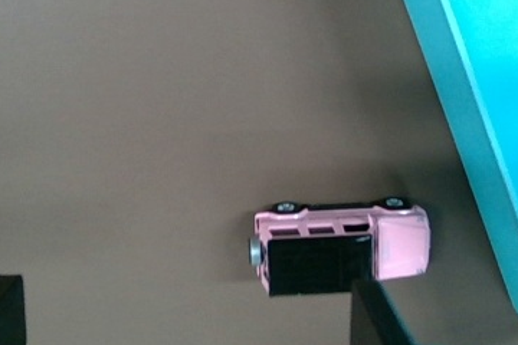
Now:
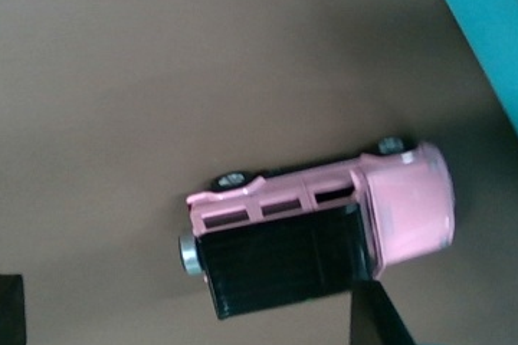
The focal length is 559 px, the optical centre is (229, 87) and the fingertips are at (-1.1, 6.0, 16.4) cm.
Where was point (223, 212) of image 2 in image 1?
[283, 227]
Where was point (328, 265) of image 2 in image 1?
[346, 272]
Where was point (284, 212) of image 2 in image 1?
[323, 233]
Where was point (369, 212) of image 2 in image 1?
[375, 242]
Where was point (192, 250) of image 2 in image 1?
[257, 250]
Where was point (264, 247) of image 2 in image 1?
[308, 254]
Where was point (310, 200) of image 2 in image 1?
[340, 229]
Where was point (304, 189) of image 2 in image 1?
[336, 221]
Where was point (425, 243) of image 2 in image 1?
[407, 270]
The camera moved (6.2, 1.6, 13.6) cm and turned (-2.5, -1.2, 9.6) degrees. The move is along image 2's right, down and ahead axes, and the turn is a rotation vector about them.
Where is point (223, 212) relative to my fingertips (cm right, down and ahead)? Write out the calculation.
Same point in image 1: (283, 227)
Lens distortion: small
Corrected for the turn = (283, 227) rotated by (2.5, 1.2, -9.6) degrees = (315, 190)
Shift in x = 315 - 223 = 92 px
Pixels from centre = 315 - 229 = 86 px
Depth = (focal length · move right - pixels from centre · move ahead) / shift = (559 · 6.2 - 86 · 13.6) / 92 = (3465.8 - 1169.6) / 92 = 2296.2 / 92 = 25.0 cm
Right of the camera = (x - centre x) · depth / focal length = (223 - 229) · 25.0 / 559 = -0.3 cm
Down from the camera = (y - centre y) · depth / focal length = (212 - 87) · 25.0 / 559 = 5.6 cm
Offset = (right, down, depth) - fingertips = (-0.3, 5.6, 25.0) - (-1.1, 6.0, 16.4) = (0.8, -0.4, 8.6) cm
Would the fingertips close on that exact spot? no
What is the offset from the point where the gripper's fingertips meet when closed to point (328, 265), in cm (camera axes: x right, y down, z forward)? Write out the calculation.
Same point in image 1: (346, 272)
Lens distortion: small
Corrected for the turn = (346, 272) rotated by (2.5, 1.2, -9.6) degrees = (384, 224)
Shift in x = 384 - 328 = 56 px
Pixels from centre = 384 - 229 = 155 px
Depth = (focal length · move right - pixels from centre · move ahead) / shift = (559 · 6.2 - 155 · 13.6) / 56 = (3465.8 - 2108) / 56 = 1357.8 / 56 = 24.2 cm
Right of the camera = (x - centre x) · depth / focal length = (328 - 229) · 24.2 / 559 = 4.3 cm
Down from the camera = (y - centre y) · depth / focal length = (265 - 87) · 24.2 / 559 = 7.7 cm
Offset = (right, down, depth) - fingertips = (4.3, 7.7, 24.2) - (-1.1, 6.0, 16.4) = (5.4, 1.7, 7.8) cm
Would the fingertips close on that exact spot? no
